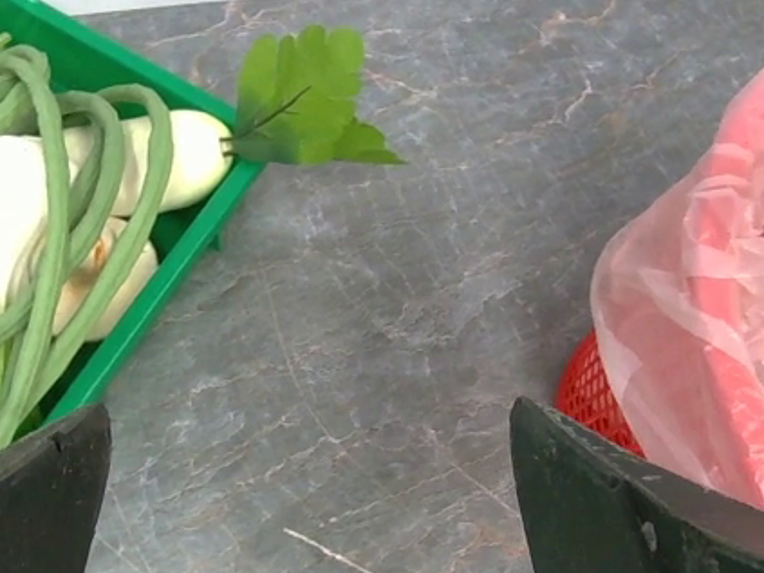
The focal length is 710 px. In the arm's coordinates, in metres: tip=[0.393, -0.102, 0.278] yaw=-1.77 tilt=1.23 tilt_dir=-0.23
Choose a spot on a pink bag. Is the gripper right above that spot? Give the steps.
Pink bag: pixel (737, 297)
Spot straight below the gripper: (281, 533)
Error right in the picture ~ 0.136 m
Error up in the picture ~ 0.051 m
Picture right, in the arm's axes = (cos(yaw), sin(yaw)) = (cos(-1.77), sin(-1.77)) = (-0.198, -0.980)
Picture up, in the arm's axes = (-sin(yaw), cos(yaw)) = (0.980, -0.198)
Move = error right * picture right + error up * picture up = 0.136 * (-0.198, -0.980) + 0.051 * (0.980, -0.198) = (0.023, -0.143) m
Goal = tip + move = (0.393, -0.102) + (0.023, -0.143) = (0.416, -0.245) m
Length of the move = sqrt(0.023**2 + (-0.143)**2) = 0.145 m
Lined up (within 0.02 m)? 0.145 >= 0.02, so no
